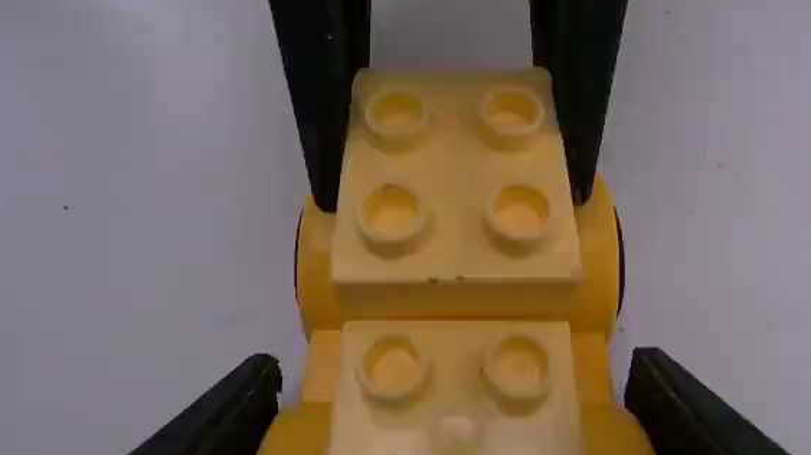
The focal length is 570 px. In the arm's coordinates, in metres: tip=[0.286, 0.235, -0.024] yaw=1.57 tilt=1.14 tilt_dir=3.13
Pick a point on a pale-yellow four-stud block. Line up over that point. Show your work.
Pale-yellow four-stud block: pixel (453, 236)
Where the gripper would land: (461, 385)
Error right in the picture ≈ -0.001 m
Error up in the picture ≈ 0.010 m
Picture right, in the arm's axes = (cos(yaw), sin(yaw)) = (cos(1.57), sin(1.57)) = (0.001, 1.000)
Picture up, in the arm's axes = (-sin(yaw), cos(yaw)) = (-1.000, 0.001)
Move = error right × picture right + error up × picture up = -0.001 × (0.001, 1.000) + 0.010 × (-1.000, 0.001) = (-0.010, -0.001) m
Target = tip + move = (0.286, 0.235) + (-0.010, -0.001) = (0.276, 0.234) m
Distance to move = √((-0.010)² + (-0.001)²) = 0.010 m
Lined up before the move (within 0.02 m)? 0.010 < 0.02, so yes
